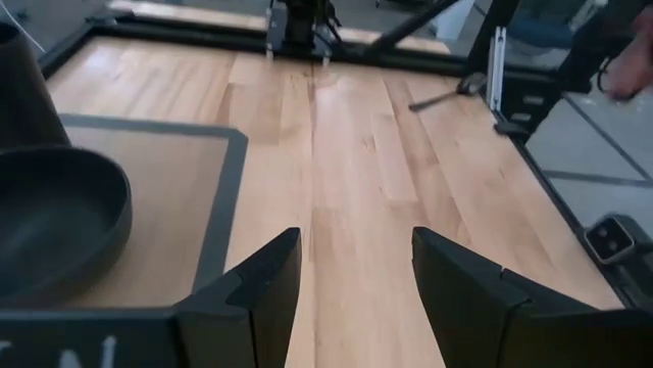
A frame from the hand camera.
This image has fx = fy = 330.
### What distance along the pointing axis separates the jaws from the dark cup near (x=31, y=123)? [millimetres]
242 millimetres

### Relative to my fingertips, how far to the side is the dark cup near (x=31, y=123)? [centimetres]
left by 32.0 centimetres

